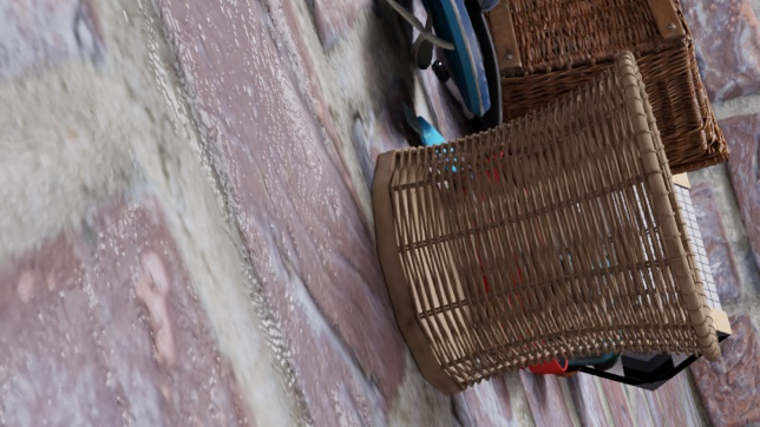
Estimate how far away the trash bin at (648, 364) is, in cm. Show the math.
Edge pixels: (687, 174), (574, 370)
True size across the view ≈ 27.8 cm
Size in pixels = sqrt((687 - 574)^2 + (370 - 174)^2) = 226 px
Focal length ≈ 1080 px
Distance from the camera = focal length * true size / size in pixels = 1080 * 27.8 / 226 = 132.8 cm
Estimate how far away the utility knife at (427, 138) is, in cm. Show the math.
Edge pixels: (403, 112), (457, 169)
True size across the view ≈ 6.8 cm
Size in pixels = sqrt((457 - 403)^2 + (169 - 112)^2) = 79 px
Distance from the camera = focal length * true size / size in pixels = 1080 * 6.8 / 79 = 93.0 cm
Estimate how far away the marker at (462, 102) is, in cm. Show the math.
Edge pixels: (435, 61), (480, 130)
True size across the view ≈ 8.5 cm
Size in pixels = sqrt((480 - 435)^2 + (130 - 61)^2) = 82 px
Distance from the camera = focal length * true size / size in pixels = 1080 * 8.5 / 82 = 112.0 cm
